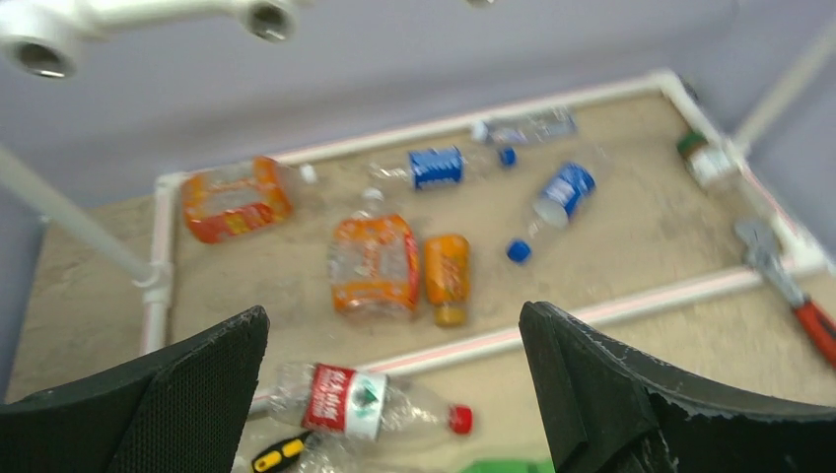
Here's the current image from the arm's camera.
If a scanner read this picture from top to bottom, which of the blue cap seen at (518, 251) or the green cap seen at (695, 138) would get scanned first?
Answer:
the green cap
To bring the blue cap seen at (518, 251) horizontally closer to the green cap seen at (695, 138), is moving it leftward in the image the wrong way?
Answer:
yes
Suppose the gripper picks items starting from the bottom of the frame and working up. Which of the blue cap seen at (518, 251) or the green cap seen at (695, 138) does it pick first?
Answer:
the blue cap
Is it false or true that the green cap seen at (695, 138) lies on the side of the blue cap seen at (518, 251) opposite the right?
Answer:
false
